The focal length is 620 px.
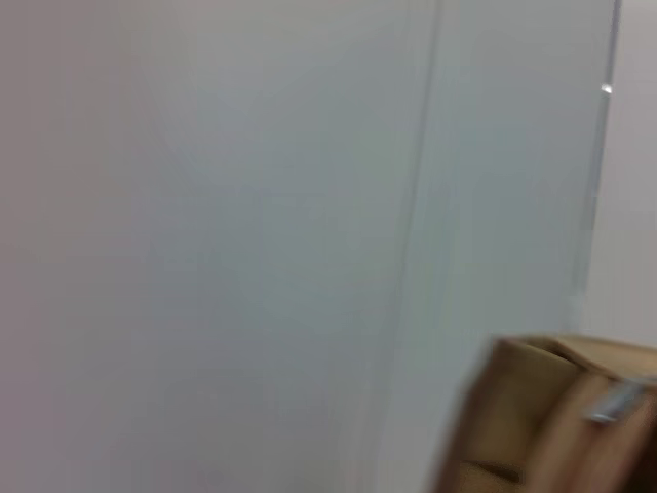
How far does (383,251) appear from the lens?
624mm

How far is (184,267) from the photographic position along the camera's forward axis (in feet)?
1.48

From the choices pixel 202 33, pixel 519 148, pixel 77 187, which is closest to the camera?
pixel 77 187

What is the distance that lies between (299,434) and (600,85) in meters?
0.71

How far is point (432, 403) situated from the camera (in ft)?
2.33

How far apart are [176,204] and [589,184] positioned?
67.1cm

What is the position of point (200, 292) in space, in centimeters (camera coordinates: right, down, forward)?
(-8.9, 3.2, 46.2)

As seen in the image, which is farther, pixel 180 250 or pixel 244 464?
pixel 244 464

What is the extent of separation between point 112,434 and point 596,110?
81.8 centimetres

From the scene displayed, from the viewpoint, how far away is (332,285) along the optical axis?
569 millimetres

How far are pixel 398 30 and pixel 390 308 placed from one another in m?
0.28

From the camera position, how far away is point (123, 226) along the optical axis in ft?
1.36

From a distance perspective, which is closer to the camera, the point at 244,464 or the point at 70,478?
the point at 70,478

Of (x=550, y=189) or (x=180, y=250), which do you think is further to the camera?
(x=550, y=189)

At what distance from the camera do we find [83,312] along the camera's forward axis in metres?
0.40

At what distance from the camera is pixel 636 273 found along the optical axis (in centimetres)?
84.0

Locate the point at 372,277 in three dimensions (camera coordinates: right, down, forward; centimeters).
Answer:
(5.0, 2.8, 61.3)

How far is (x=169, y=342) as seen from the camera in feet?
1.46

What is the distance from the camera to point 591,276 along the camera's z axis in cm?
88.0

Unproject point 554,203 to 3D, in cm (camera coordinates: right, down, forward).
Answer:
(33.9, -6.6, 91.5)

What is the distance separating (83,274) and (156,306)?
0.06 metres

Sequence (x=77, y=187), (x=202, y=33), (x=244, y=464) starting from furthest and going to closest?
(x=244, y=464), (x=202, y=33), (x=77, y=187)

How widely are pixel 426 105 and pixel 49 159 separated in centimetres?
40.4
